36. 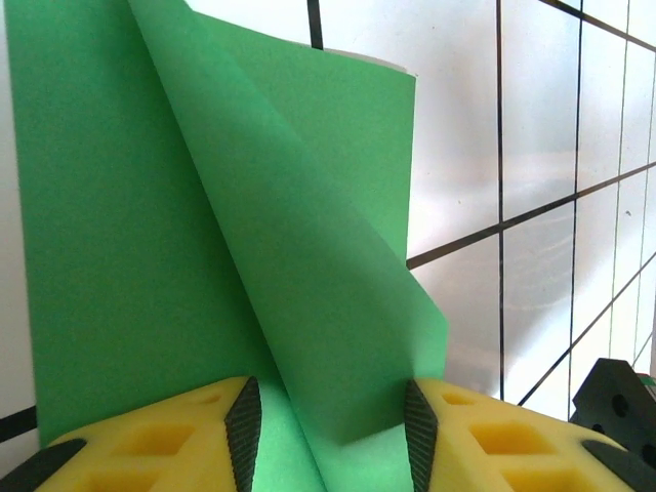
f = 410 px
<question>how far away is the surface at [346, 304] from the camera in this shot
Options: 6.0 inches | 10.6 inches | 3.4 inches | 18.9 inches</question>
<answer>3.4 inches</answer>
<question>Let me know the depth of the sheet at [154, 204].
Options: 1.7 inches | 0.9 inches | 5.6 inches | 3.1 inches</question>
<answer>3.1 inches</answer>
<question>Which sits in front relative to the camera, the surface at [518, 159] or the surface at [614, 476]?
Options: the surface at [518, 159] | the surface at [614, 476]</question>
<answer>the surface at [614, 476]</answer>
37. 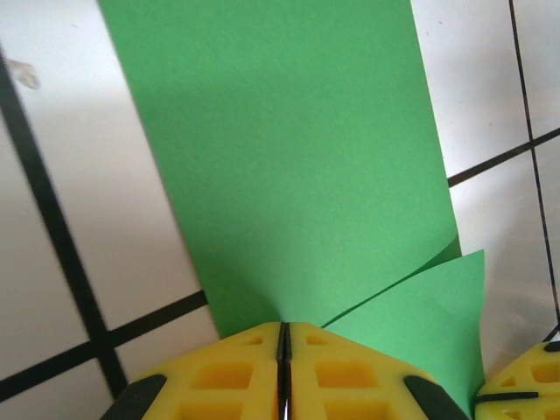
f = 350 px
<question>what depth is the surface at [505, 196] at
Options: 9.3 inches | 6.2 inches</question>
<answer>6.2 inches</answer>
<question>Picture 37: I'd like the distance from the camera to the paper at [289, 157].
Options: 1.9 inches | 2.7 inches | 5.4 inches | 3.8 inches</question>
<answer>3.8 inches</answer>
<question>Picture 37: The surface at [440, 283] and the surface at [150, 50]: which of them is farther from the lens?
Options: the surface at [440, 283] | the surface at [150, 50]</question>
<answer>the surface at [440, 283]</answer>
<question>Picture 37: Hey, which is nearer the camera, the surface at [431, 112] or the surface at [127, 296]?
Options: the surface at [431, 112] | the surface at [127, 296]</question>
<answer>the surface at [127, 296]</answer>
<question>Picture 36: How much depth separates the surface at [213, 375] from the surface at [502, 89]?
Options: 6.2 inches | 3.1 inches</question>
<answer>3.1 inches</answer>
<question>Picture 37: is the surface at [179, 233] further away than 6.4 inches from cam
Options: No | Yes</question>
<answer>No</answer>
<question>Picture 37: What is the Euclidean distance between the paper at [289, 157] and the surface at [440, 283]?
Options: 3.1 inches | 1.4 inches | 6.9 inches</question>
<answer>3.1 inches</answer>
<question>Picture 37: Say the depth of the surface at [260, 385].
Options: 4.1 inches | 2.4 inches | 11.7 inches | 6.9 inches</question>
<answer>2.4 inches</answer>
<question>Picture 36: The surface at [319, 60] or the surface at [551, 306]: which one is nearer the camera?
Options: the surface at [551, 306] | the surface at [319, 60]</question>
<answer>the surface at [319, 60]</answer>
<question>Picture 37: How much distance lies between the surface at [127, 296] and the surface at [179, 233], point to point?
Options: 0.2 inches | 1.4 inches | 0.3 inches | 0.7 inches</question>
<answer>0.7 inches</answer>
